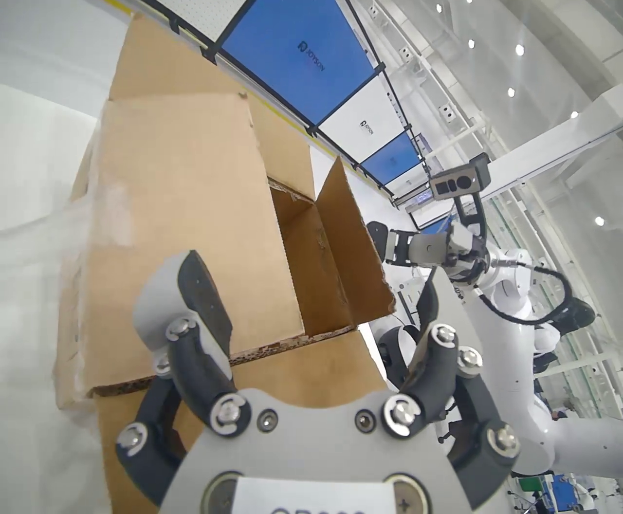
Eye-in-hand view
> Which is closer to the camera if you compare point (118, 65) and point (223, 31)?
Pretty sure it's point (118, 65).
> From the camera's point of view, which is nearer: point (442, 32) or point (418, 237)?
Point (418, 237) is closest.
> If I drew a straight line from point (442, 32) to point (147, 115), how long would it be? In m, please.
That's roughly 8.07 m.
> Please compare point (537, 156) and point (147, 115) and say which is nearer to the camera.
Point (147, 115) is closest.
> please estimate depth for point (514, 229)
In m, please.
Approximately 5.74 m.
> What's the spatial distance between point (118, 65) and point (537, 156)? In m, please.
6.23 m
